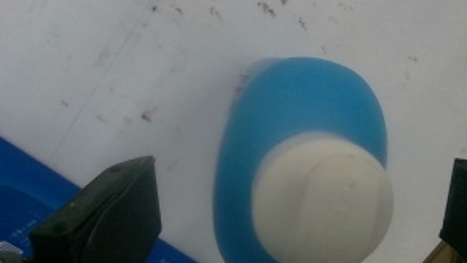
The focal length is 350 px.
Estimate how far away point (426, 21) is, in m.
0.255
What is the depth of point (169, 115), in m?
0.256
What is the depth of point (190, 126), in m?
0.259
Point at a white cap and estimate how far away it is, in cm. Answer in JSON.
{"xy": [321, 187], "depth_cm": 6.9}
